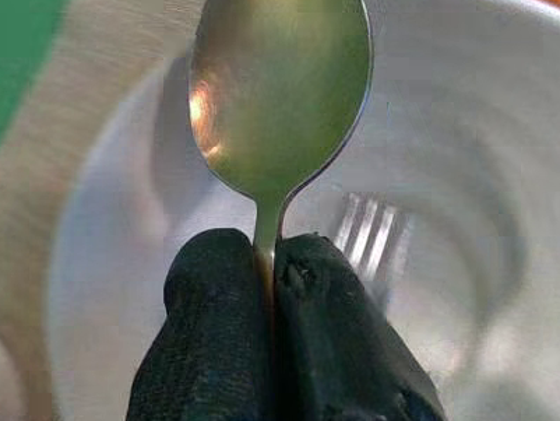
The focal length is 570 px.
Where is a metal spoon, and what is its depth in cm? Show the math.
Location: (281, 62)
Opposite edges: (190, 81), (344, 141)
Span in pixels = √((344 - 190)² + (141 - 81)²) = 165 px
Physical span ≈ 3.5 cm
Depth = focal length · physical span / span in pixels = 570 · 3.5 / 165 = 12.1 cm
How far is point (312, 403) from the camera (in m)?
0.06
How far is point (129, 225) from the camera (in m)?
0.17
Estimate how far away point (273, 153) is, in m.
0.11
